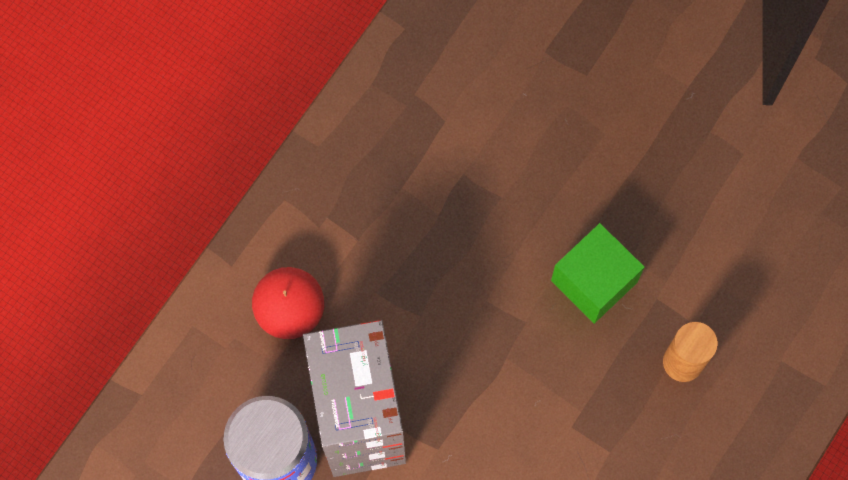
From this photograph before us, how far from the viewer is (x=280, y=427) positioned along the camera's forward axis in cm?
137.6

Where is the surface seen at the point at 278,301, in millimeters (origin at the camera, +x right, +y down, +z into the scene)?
(-121, 51, 1471)

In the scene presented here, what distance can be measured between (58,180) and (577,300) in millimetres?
1238

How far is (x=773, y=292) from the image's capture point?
152.9cm

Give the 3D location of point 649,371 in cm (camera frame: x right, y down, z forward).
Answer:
(19.3, 11.3, 151.1)

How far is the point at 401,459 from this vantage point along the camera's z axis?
1.46 metres

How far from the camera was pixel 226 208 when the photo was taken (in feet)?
8.32

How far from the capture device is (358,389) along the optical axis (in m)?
1.34

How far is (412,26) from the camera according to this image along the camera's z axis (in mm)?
1598

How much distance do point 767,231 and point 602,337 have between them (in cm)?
17.5

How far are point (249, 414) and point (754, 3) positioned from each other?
1.980 ft

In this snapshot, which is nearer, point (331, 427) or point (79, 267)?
point (331, 427)

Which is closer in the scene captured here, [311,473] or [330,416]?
[330,416]

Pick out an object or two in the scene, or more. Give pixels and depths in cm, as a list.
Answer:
- cube [597,273]: 148.0 cm
- can [270,441]: 137.3 cm

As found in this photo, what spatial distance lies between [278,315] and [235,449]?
144 mm

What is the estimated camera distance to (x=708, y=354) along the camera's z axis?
4.714 ft

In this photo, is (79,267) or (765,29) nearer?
(765,29)

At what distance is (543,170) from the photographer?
1561 mm
